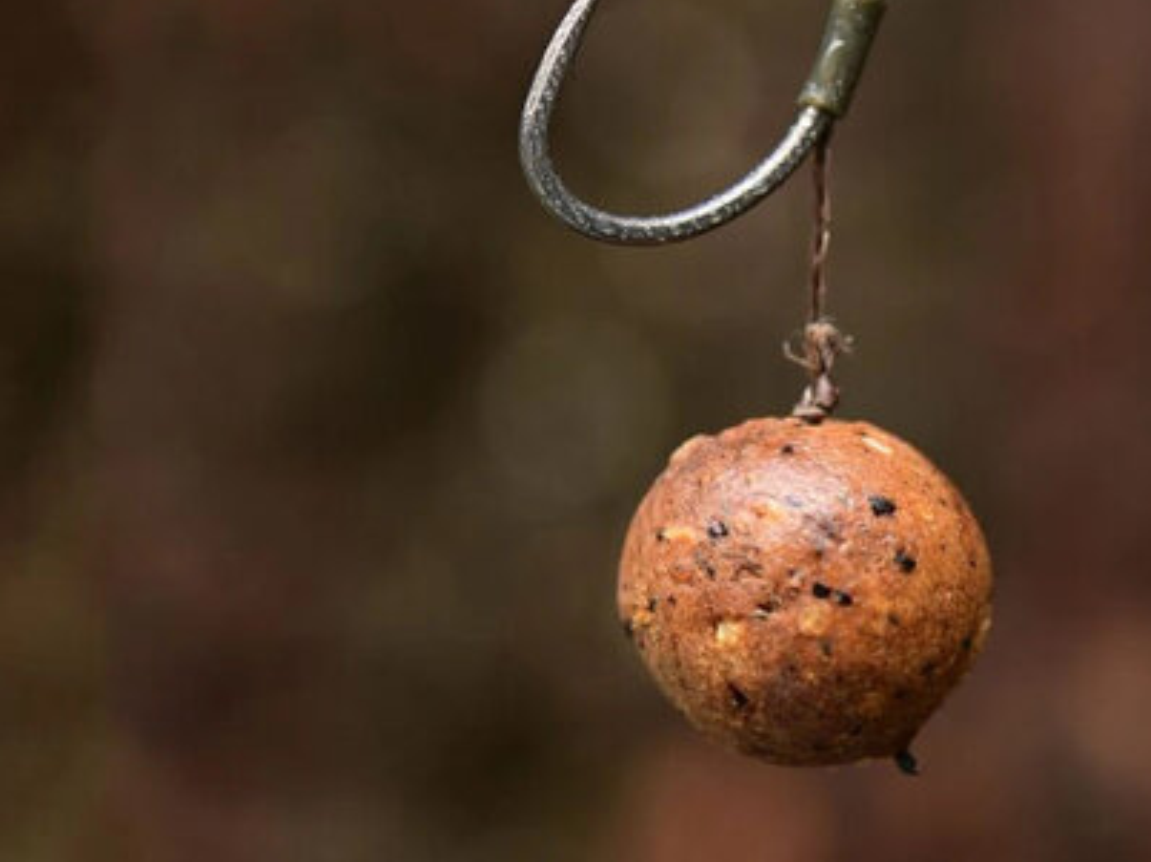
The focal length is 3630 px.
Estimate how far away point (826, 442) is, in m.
0.15
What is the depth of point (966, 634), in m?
0.15
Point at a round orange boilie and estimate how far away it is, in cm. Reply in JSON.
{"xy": [805, 588], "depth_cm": 14.6}
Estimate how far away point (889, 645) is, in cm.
14.6
